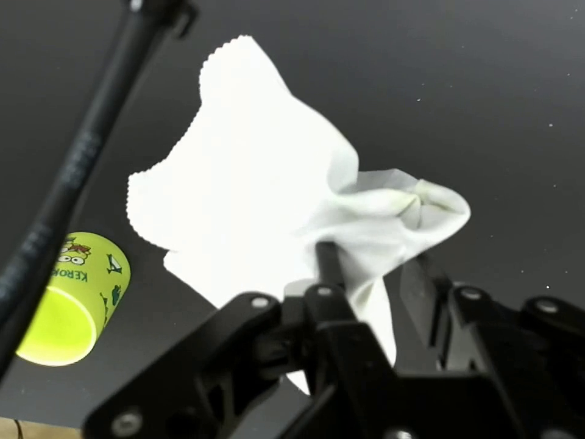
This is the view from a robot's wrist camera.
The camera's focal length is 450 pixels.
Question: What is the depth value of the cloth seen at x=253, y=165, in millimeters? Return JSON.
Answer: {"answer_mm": 181}

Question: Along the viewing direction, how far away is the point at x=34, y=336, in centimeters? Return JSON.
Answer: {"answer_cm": 39.6}

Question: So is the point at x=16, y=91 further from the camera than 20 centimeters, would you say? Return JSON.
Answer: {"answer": true}

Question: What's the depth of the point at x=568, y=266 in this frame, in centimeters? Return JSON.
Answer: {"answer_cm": 46.7}

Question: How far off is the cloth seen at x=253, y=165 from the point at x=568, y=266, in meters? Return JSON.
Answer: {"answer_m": 0.423}

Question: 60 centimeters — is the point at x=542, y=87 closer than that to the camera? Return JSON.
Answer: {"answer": true}

